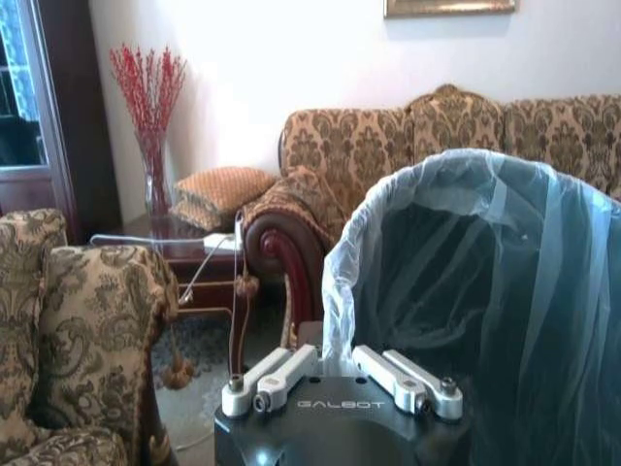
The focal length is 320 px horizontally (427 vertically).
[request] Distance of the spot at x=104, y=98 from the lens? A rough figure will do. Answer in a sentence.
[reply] It's 2.1 m away.
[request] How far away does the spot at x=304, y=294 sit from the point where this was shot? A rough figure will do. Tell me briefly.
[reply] 1.3 m or so.
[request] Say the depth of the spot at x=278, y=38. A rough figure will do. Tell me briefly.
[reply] 2.0 m from the camera.
